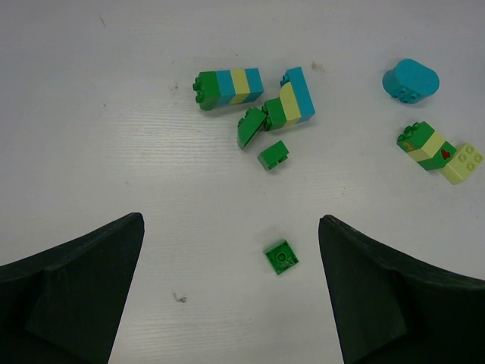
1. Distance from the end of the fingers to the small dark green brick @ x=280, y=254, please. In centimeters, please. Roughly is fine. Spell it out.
Twenty-four centimetres
